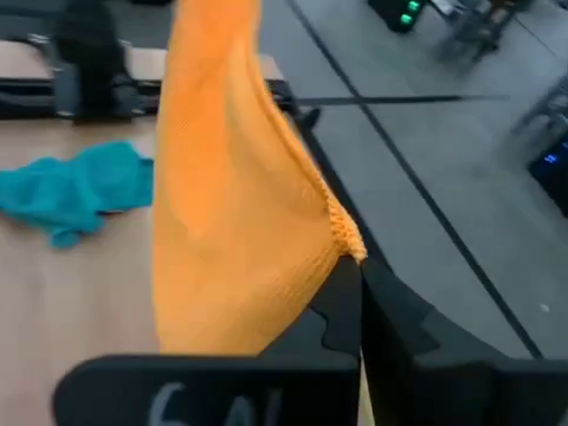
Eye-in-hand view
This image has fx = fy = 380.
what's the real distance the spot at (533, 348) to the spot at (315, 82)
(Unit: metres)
2.011 m.
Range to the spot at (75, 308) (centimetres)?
49.8 cm.
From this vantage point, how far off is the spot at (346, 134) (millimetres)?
2321 mm.
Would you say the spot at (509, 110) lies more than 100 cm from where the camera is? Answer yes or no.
Yes.
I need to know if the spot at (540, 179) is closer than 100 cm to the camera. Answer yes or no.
No.
